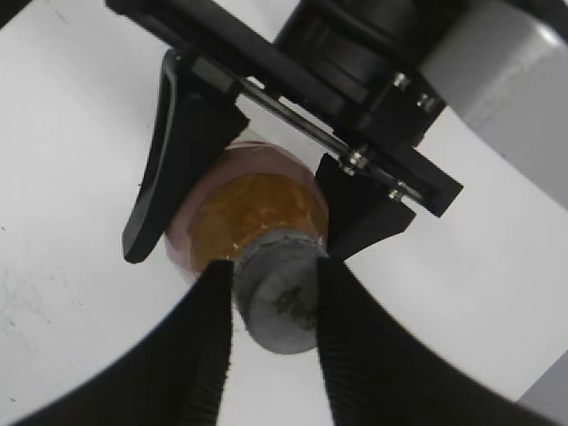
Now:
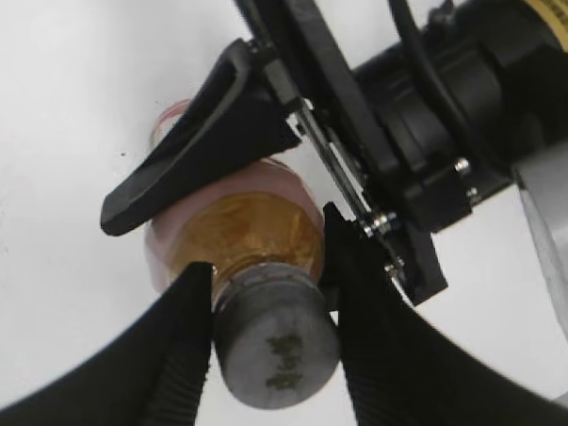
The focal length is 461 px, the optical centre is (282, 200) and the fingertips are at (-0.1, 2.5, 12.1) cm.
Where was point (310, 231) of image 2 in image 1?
[299, 191]
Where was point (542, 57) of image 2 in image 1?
out of view
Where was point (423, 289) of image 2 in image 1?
[440, 199]
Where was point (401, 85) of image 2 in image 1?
[316, 30]
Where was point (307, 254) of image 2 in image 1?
[303, 212]
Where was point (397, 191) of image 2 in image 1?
[353, 127]
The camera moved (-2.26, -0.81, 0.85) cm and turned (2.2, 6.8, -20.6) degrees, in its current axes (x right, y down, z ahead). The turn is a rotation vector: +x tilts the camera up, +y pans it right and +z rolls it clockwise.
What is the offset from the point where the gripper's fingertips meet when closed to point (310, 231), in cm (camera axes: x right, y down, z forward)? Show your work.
Same point in image 1: (299, 191)
Lens distortion: small
Corrected for the turn = (299, 191) rotated by (-2.2, -6.8, 20.6) degrees = (244, 205)
Shift in x = 244 − 310 = -66 px
Pixels from centre = 244 − 282 = -38 px
Depth = (focal length × move right − pixels from centre × move ahead) ÷ shift = (461 × (-2.26) − (-38) × 0.85) ÷ (-66) = (-1041.86 − (-32.3)) ÷ (-66) = -1009.56 ÷ (-66) = 15.3 cm
Right of the camera = (x − centre x) × depth ÷ focal length = (310 − 282) × 15.3 ÷ 461 = 0.9 cm
Down from the camera = (y − centre y) × depth ÷ focal length = (231 − 200) × 15.3 ÷ 461 = 1.0 cm
From the fingertips = (right, down, depth) − fingertips = (0.9, 1.0, 15.3) − (-0.1, 2.5, 12.1) = (1.0, -1.5, 3.2) cm
Would closing now pinch that exact spot? no
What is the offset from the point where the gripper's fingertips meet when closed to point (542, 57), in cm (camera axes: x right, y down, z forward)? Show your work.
Same point in image 1: out of view, so can't triangulate
Estimated depth ≈ 12.3 cm
Right of the camera = (x − centre x) × depth ÷ focal length = (542 − 282) × 12.3 ÷ 461 = 6.9 cm
Down from the camera = (y − centre y) × depth ÷ focal length = (57 − 200) × 12.3 ÷ 461 = -3.8 cm
From the fingertips = (right, down, depth) − fingertips = (6.9, -3.8, 12.3) − (-0.1, 2.5, 12.1) = (7.0, -6.3, 0.2) cm
Would closing now pinch that exact spot? no
